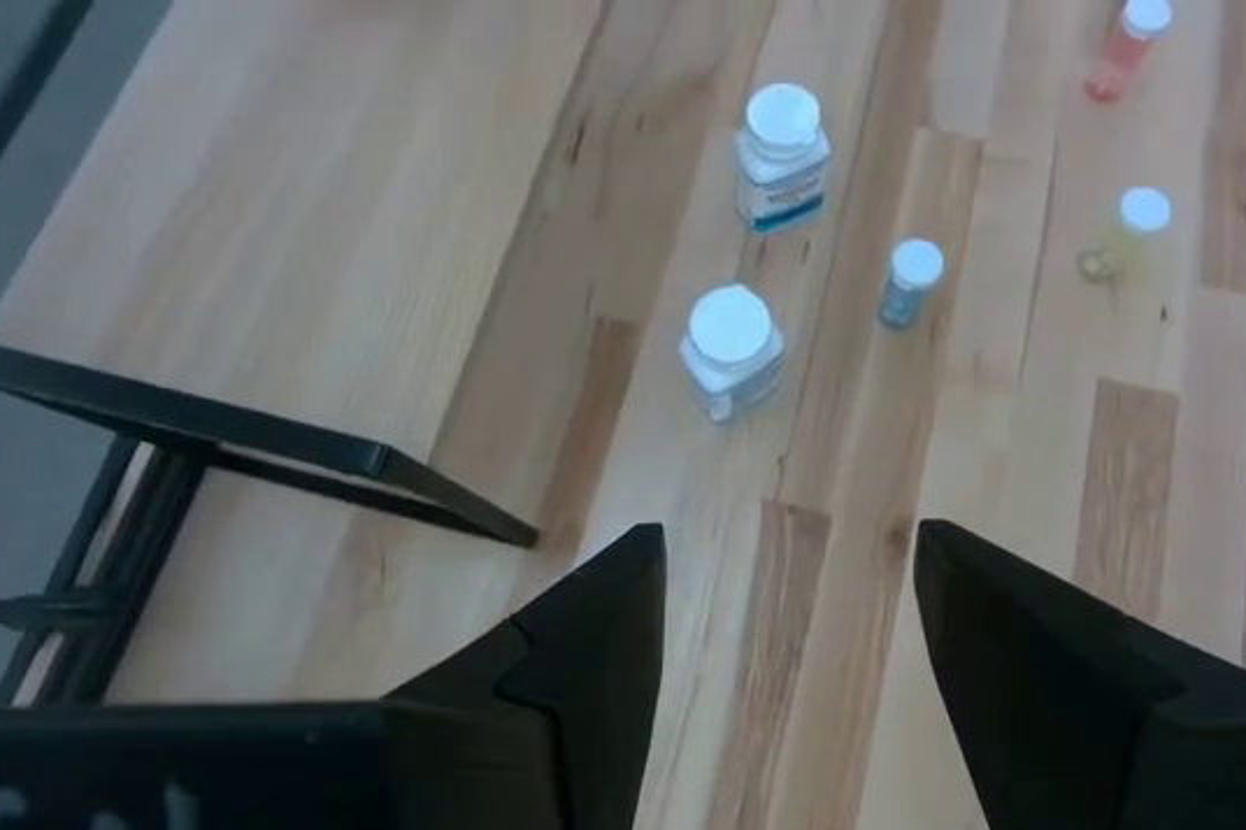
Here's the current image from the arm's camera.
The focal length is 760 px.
(1) Looking at the small bottle located at (784,149), how wide is it? No need to be exact.
Solution: about 50 mm
(2) So how long's the small bottle located at (784,149)? No need to be exact.
Solution: about 84 mm
(3) Depth of the small bottle located at (784,149) from the viewer? No need to be exact.
Solution: about 396 mm
